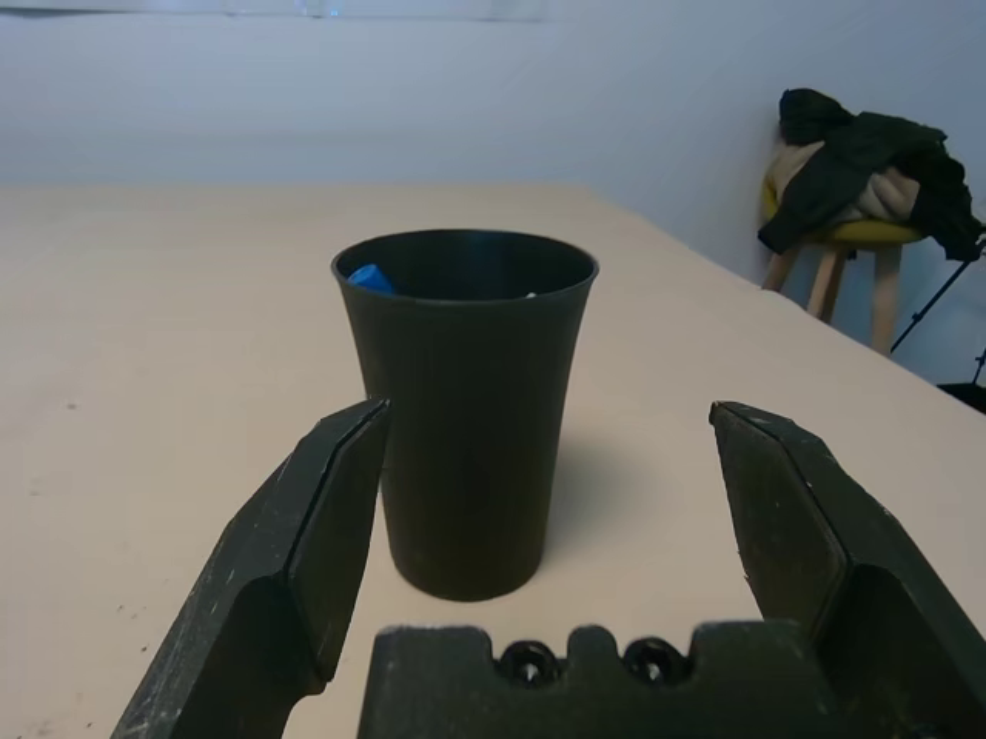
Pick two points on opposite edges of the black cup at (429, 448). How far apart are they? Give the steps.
Real span ≈ 13.2 cm
Edges: (404, 577), (472, 231)
Apparent span = sqrt((472 - 404)^2 + (577 - 231)^2) = 353 px
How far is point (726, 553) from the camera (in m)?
0.24
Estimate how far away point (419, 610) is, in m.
0.21
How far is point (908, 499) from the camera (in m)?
0.28
